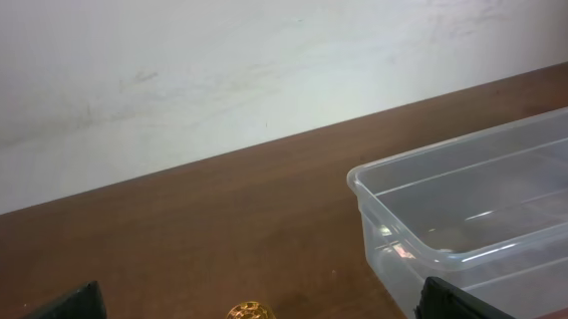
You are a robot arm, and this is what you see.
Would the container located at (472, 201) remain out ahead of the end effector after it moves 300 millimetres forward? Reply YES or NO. NO
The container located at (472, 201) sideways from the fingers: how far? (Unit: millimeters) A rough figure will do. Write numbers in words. Right by two hundred sixteen millimetres
